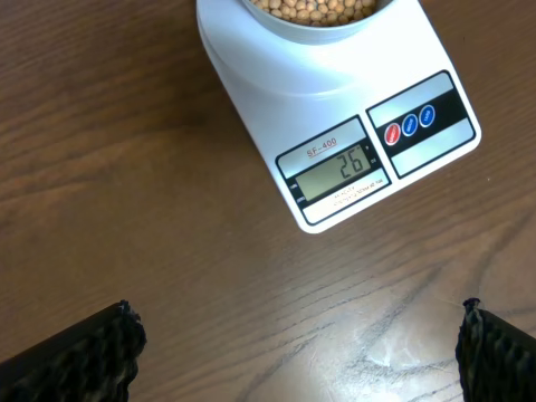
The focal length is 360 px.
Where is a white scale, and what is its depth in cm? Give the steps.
Pixel: (353, 106)
Endpoints: (244, 124), (430, 25)
Span in the image = √((430 - 244)² + (124 - 25)²) = 211 px
Real span ≈ 15.2 cm
Depth = focal length × real span / span in the image = 360 × 15.2 / 211 = 25.9 cm
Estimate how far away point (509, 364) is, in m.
0.081
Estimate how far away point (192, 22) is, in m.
0.273
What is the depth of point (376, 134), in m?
0.258
